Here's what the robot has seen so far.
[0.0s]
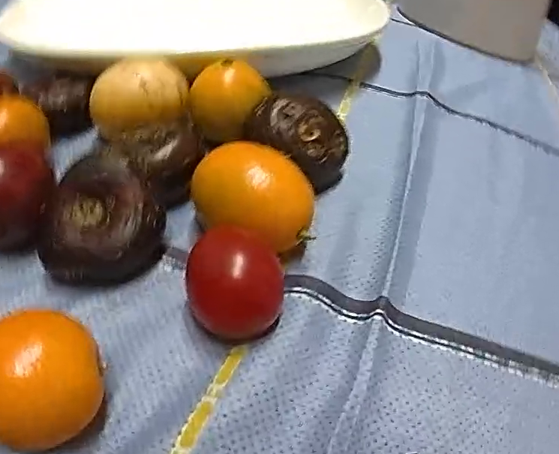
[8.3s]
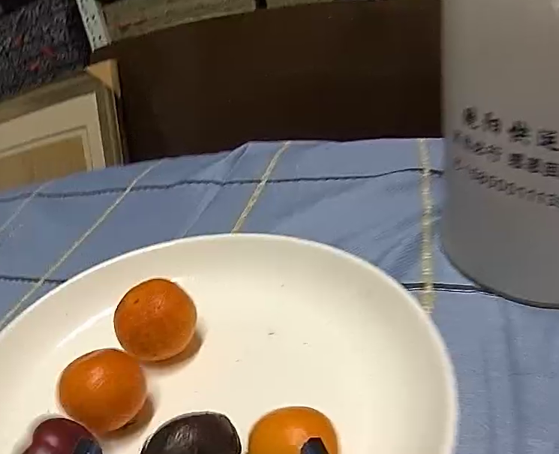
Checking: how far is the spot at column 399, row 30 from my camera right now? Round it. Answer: Somewhere near 37 inches.
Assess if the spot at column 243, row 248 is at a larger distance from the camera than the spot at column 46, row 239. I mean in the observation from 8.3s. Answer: No.
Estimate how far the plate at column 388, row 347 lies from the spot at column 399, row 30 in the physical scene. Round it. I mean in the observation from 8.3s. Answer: The distance is about 36 inches.
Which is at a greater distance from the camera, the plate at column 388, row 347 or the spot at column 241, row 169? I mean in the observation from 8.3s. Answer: That's the spot at column 241, row 169.
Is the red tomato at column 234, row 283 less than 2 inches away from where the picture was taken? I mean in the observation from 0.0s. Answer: No.
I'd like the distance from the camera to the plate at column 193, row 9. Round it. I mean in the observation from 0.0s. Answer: About 13 inches from the camera.
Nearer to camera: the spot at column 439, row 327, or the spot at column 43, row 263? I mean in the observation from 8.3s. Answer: I'd say the spot at column 439, row 327.
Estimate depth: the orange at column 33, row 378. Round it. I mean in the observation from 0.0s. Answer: Around 3 inches.
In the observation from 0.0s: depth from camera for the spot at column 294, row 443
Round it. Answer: I'd say 4 inches.
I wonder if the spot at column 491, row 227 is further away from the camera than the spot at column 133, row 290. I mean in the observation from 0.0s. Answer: Yes.
